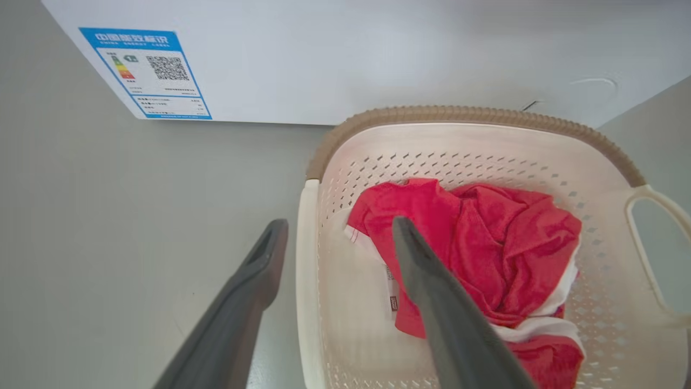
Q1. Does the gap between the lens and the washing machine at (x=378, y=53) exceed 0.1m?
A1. yes

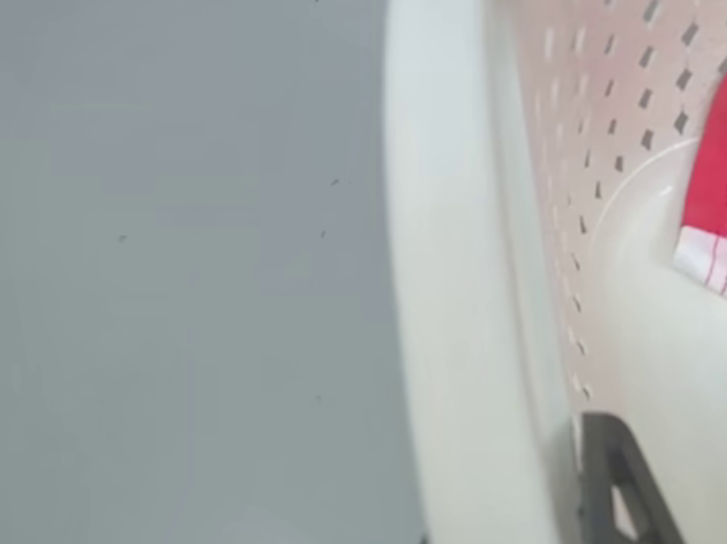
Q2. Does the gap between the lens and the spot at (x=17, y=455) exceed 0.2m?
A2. yes

